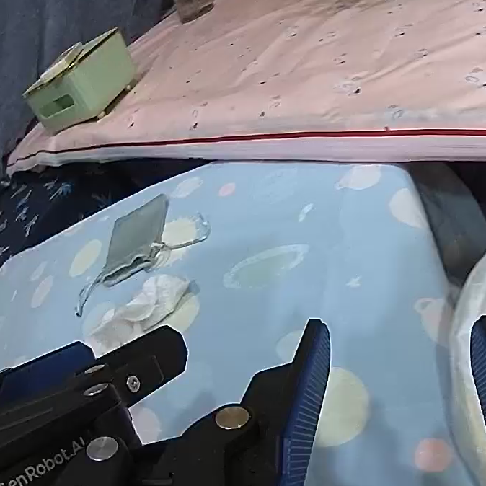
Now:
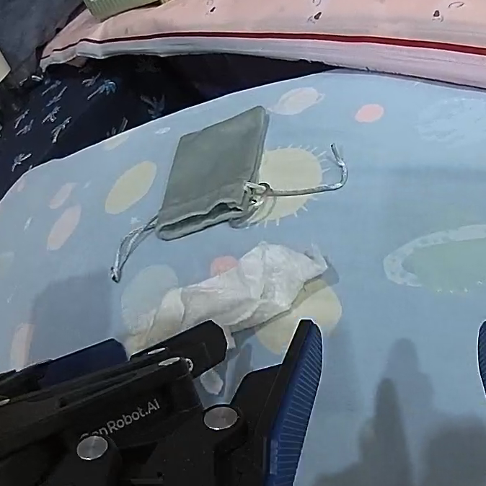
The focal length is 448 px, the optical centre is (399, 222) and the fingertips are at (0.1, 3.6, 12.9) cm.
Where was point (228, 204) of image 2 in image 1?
[142, 257]
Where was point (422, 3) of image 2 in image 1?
[256, 108]
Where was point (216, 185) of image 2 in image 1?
[135, 247]
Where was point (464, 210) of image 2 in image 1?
[271, 240]
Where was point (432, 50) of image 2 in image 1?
[262, 140]
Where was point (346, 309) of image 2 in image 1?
[201, 307]
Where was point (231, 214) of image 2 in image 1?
[145, 264]
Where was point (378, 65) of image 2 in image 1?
[233, 156]
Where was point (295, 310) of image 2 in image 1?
[177, 311]
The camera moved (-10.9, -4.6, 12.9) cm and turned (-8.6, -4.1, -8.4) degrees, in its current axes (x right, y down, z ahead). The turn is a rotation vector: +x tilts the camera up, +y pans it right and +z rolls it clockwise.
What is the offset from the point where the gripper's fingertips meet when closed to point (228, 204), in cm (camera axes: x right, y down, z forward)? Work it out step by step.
Same point in image 1: (142, 257)
Lens distortion: noticeable, but triangulation still works here
Without the rotation = (142, 257) rotated by (8.6, 4.1, 8.4) degrees = (184, 155)
Shift in y = 155 - 204 = -49 px
Pixels from centre = 155 - 222 = -67 px
Depth = (focal length * move down - pixels from centre * move ahead) / shift = (448 * (-4.6) - (-67) * 12.9) / (-49) = (-2060.8 - (-864.3)) / (-49) = -1196.5 / (-49) = 24.4 cm
Right of the camera ~ -9.8 cm
Down from the camera ~ -1.0 cm
Offset = (right, down, depth) - fingertips = (-9.8, -1.0, 24.4) - (0.1, 3.6, 12.9) = (-9.9, -4.6, 11.5) cm
Would closing now pinch that exact spot? no
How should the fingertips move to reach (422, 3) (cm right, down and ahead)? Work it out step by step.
Same point in image 1: (256, 108)
Lens distortion: too large to triangulate
Estimated depth ~ 28.9 cm
Right of the camera ~ 1.7 cm
Down from the camera ~ -15.4 cm
Offset = (right, down, depth) - fingertips = (1.7, -15.4, 28.9) - (0.1, 3.6, 12.9) = (1.6, -19.0, 16.0) cm
Would closing now pinch that exact spot? no
